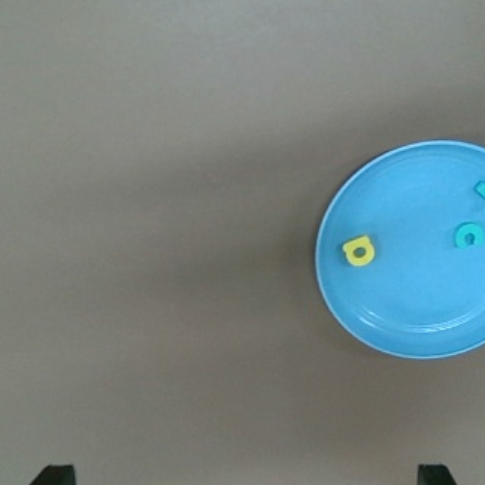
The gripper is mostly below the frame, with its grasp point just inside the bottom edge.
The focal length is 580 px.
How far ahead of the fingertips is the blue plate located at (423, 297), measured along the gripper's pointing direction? 0.363 m
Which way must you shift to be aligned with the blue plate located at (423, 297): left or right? right
